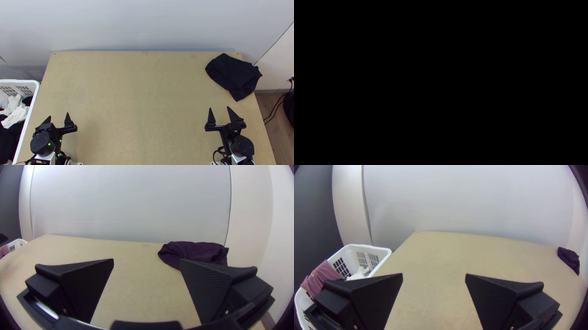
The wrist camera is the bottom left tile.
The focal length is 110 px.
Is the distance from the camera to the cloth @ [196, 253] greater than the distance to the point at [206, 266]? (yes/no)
Yes.
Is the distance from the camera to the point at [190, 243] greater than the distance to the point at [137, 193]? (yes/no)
No.
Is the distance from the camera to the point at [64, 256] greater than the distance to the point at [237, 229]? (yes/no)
No.
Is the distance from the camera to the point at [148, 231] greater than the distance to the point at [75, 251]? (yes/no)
Yes.
